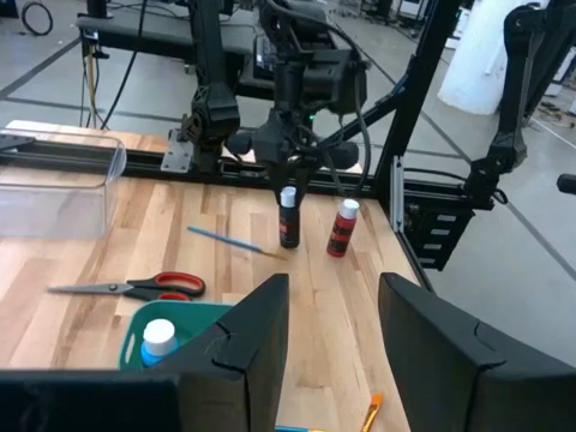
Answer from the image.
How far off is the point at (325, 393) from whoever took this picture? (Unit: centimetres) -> 44.8 cm
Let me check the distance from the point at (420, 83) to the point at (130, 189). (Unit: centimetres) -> 55.3 cm
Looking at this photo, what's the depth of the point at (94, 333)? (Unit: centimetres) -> 46.2 cm
